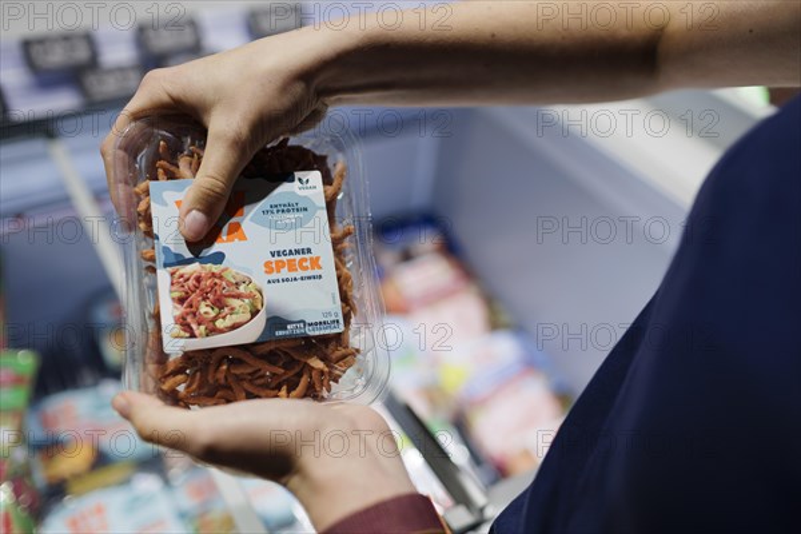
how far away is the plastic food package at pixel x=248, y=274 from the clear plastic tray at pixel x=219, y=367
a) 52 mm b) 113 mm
a)
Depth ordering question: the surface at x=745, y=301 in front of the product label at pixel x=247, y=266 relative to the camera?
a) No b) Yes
b)
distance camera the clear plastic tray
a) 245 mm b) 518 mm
b)
